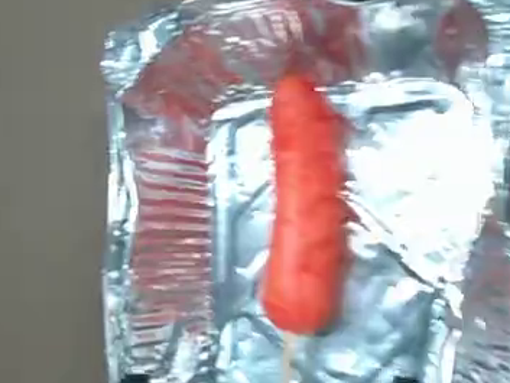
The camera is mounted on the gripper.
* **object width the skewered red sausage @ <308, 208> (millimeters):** 28
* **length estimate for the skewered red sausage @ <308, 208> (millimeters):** 100
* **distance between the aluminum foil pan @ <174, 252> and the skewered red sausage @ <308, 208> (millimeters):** 56
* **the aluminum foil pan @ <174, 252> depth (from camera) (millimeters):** 221
